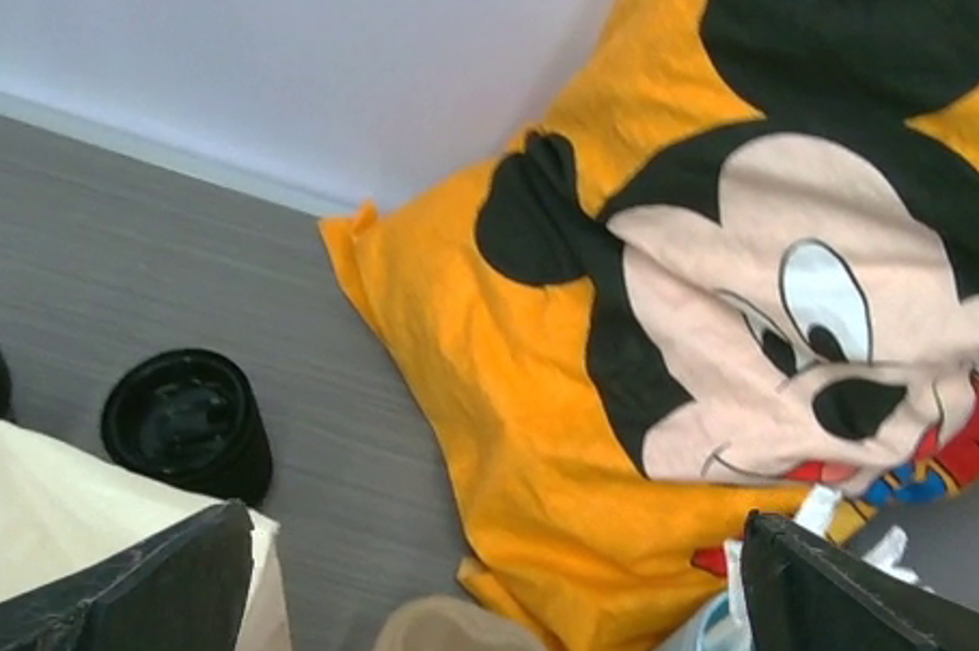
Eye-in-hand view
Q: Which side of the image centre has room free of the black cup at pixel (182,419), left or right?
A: right
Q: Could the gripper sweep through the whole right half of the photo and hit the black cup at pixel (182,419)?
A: no
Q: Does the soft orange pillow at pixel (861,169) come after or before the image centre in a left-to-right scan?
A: after
